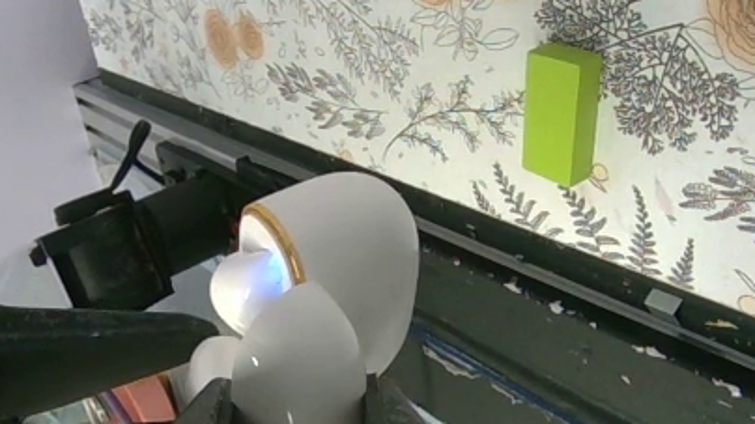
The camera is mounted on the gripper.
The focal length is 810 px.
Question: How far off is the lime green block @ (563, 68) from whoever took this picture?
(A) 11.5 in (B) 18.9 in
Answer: (A)

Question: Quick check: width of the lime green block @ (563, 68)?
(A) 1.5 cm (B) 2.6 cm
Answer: (B)

